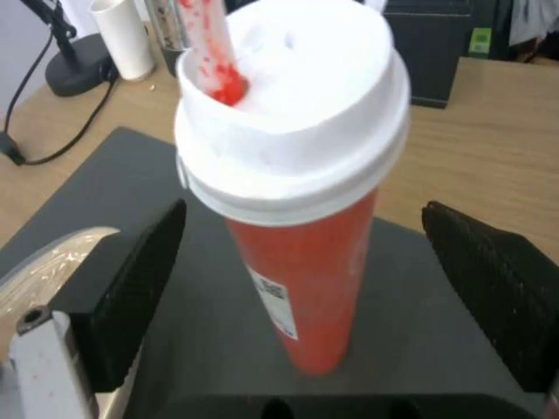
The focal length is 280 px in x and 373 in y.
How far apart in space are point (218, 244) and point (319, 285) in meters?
0.20

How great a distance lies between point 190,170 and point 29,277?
0.23 m

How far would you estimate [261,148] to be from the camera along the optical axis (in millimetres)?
82

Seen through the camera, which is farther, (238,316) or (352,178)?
(238,316)

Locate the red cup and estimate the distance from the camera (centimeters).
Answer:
(309, 280), 12.1 centimeters

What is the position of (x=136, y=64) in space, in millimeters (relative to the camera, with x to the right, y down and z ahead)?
(-256, -191, 497)

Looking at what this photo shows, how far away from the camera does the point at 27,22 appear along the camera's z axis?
2.556ft

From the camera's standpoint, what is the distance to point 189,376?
240 millimetres

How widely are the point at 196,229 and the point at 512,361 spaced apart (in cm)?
29.1

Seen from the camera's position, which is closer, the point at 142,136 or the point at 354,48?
the point at 354,48

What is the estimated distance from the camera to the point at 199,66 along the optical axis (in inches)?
3.25

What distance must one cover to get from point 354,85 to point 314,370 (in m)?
0.18

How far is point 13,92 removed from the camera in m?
0.81

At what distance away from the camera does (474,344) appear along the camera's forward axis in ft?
0.72

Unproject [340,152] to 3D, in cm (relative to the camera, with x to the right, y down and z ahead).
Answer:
(1.7, -1.2, 8.1)

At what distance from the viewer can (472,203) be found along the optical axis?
11.18 inches

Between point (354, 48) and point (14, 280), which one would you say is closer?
point (354, 48)

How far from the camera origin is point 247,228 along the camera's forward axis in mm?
102
